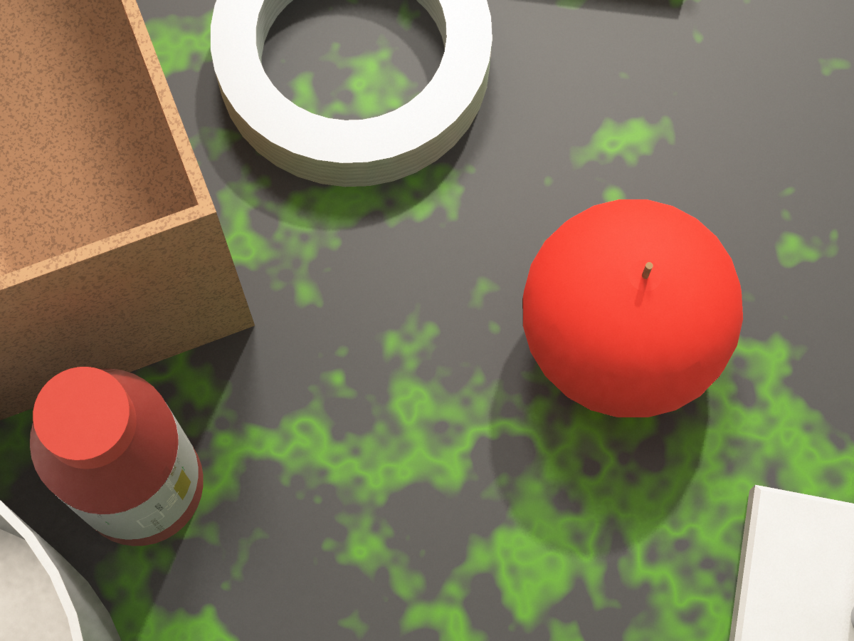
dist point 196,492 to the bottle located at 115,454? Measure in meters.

~0.087 meters

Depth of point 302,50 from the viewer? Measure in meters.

~0.646 meters

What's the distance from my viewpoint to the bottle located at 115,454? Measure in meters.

~0.494 meters

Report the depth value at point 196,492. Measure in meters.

~0.577 meters

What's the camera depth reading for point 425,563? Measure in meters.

~0.582 meters

